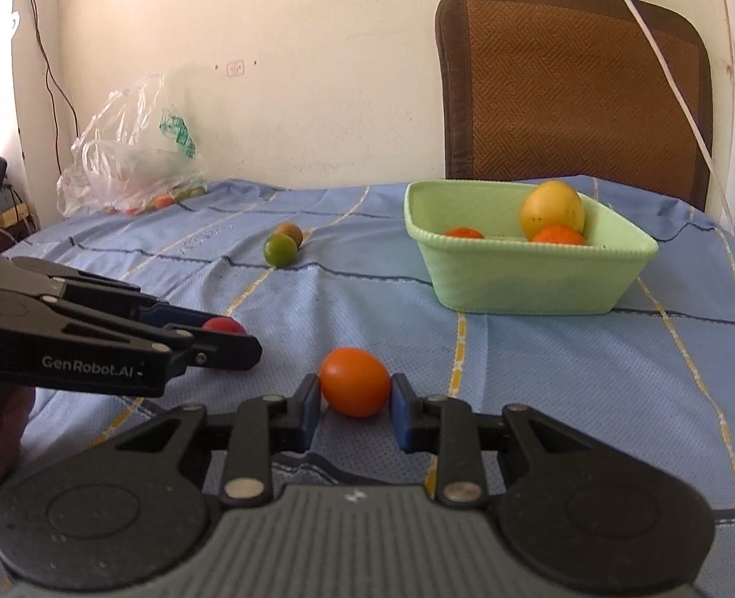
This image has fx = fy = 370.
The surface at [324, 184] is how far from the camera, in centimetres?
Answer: Estimated at 53.2cm.
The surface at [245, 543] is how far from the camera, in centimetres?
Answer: Depth: 4.1cm.
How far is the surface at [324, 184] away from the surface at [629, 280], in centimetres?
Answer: Approximately 44.2cm.
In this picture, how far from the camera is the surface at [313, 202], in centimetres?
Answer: Depth: 49.2cm.
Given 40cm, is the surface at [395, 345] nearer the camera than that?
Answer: yes
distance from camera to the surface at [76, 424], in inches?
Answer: I'd say 5.7in.
